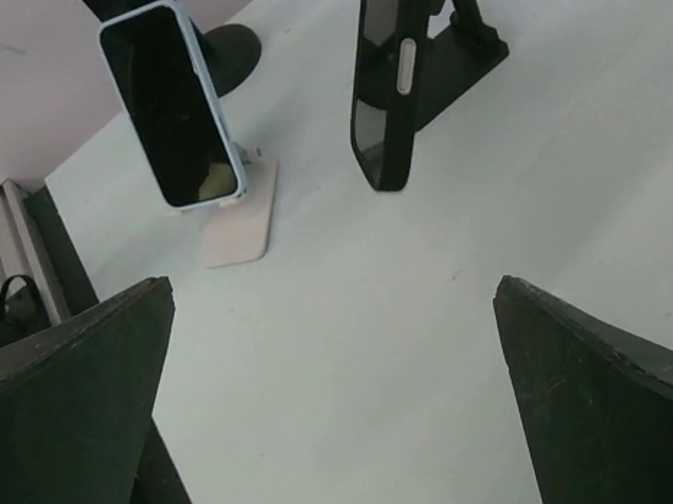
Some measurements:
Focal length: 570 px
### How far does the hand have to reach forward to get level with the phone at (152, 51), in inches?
10.7 in

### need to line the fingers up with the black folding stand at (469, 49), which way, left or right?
right

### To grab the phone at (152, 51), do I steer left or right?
left

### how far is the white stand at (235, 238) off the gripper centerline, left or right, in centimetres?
left by 8.5 cm

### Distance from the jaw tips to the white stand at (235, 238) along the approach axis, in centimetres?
21.6 cm

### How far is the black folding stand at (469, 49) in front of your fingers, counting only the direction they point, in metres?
0.349 m

